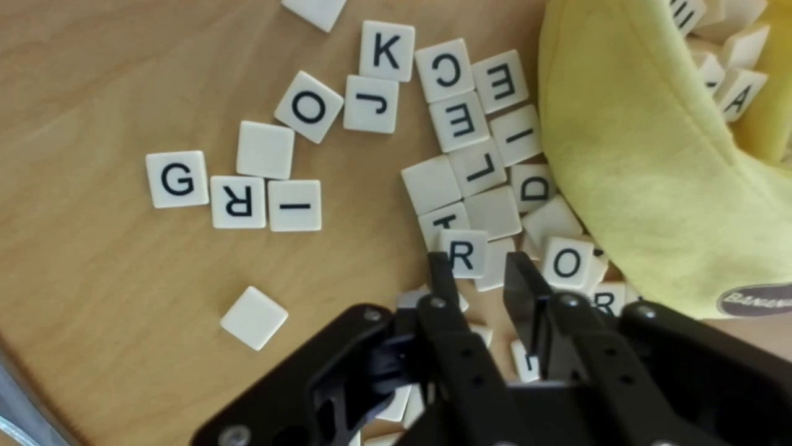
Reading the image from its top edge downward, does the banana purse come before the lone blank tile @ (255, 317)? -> Yes.
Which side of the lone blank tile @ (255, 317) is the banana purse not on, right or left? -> Left.
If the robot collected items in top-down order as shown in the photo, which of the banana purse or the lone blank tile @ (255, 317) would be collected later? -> The lone blank tile.
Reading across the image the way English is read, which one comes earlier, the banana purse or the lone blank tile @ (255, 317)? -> The lone blank tile.
